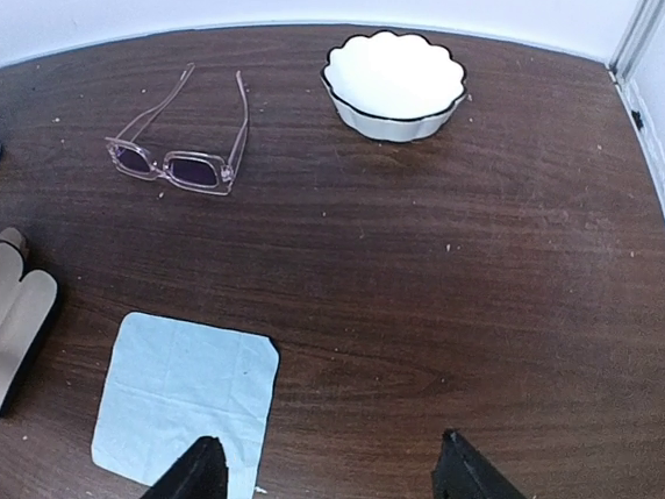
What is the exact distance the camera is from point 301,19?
19.01 inches

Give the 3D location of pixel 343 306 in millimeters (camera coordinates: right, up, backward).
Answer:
(8, -43, -296)

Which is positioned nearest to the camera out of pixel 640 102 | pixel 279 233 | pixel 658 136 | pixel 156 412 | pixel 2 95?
pixel 156 412

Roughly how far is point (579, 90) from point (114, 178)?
0.55m

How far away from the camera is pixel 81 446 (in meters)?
0.25

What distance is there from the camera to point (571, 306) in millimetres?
283

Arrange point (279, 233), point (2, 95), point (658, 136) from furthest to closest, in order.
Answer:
1. point (2, 95)
2. point (658, 136)
3. point (279, 233)

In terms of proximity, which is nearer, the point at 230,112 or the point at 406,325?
the point at 406,325

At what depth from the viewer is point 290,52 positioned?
44.0 centimetres

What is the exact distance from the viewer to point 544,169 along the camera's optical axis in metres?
0.34

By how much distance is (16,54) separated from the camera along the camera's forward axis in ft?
1.78

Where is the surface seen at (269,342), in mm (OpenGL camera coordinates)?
(-47, -69, -285)

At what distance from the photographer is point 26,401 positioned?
0.867ft

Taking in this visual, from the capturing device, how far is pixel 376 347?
28.1cm

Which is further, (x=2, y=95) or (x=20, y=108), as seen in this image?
(x=2, y=95)

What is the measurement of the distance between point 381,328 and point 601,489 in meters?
0.22

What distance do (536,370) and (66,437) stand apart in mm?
382

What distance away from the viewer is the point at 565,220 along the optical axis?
1.043ft

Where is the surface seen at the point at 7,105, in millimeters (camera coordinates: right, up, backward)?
(-536, 238, -466)

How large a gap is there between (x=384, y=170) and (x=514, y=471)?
0.894 ft

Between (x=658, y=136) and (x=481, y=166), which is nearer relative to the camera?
(x=481, y=166)

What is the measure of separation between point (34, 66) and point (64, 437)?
62.7cm

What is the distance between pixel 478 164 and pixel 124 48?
523 mm
